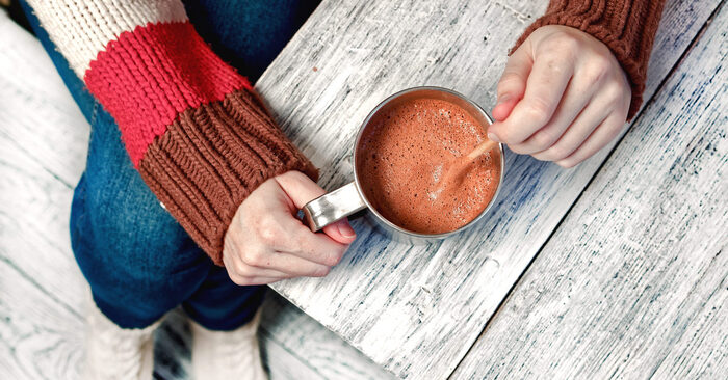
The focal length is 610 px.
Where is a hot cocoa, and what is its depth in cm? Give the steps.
Pixel: (420, 164)
Edge pixels: (369, 121), (482, 211)
Apparent span = √((482 − 369)² + (211 − 121)²) = 144 px
Real span ≈ 8.6 cm
Depth = focal length × real span ÷ apparent span = 610 × 8.6 ÷ 144 = 36.4 cm
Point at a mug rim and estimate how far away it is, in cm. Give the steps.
Pixel: (359, 182)
Edge pixels: (391, 95), (456, 233)
Apparent span = √((456 − 391)² + (233 − 95)²) = 153 px
Real span ≈ 8.5 cm
Depth = focal length × real span ÷ apparent span = 610 × 8.5 ÷ 153 = 33.9 cm
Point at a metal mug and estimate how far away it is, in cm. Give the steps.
Pixel: (354, 189)
Edge pixels: (312, 231), (476, 104)
Apparent span = √((476 − 312)² + (231 − 104)²) = 207 px
Real span ≈ 11.5 cm
Depth = focal length × real span ÷ apparent span = 610 × 11.5 ÷ 207 = 33.9 cm
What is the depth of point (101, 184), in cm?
47.7
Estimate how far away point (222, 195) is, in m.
0.38
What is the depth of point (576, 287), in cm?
39.6
